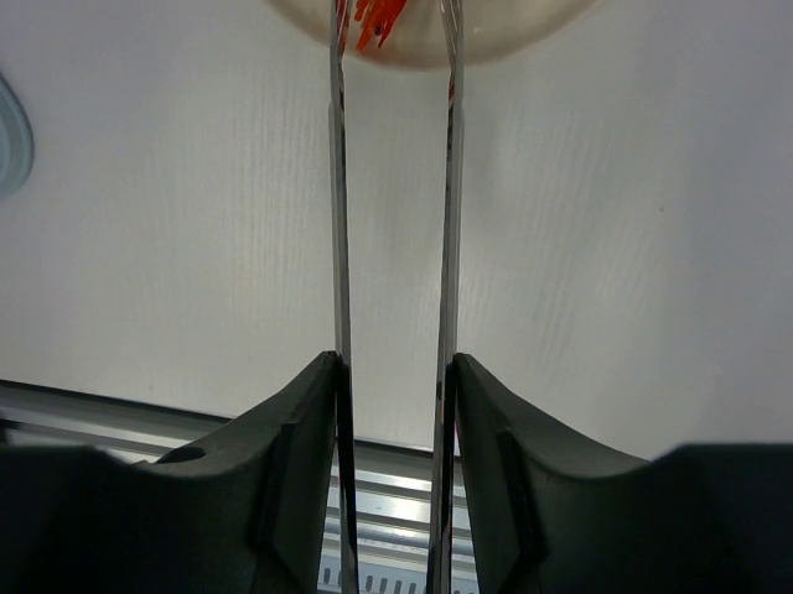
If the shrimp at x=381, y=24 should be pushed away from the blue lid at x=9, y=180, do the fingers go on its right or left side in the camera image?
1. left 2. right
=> 1
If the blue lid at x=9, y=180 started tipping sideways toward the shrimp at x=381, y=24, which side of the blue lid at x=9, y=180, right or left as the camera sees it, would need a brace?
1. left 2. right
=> 2
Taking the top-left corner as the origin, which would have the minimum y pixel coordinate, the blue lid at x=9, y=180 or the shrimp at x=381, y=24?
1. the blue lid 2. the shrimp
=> 2
